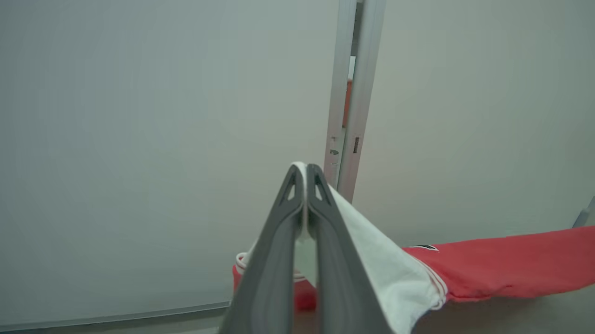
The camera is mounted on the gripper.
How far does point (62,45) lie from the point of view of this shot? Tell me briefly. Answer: Roughly 30.1 cm from the viewpoint.
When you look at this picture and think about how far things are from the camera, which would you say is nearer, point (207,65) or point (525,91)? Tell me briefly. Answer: Point (207,65).
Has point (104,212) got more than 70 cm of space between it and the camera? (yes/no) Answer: No.
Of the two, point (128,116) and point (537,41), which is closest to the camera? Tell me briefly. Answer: It looks like point (128,116) is nearer.
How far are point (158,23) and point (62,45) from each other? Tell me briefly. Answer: 14.2 cm
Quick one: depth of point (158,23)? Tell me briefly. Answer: Close to 31.5 cm.
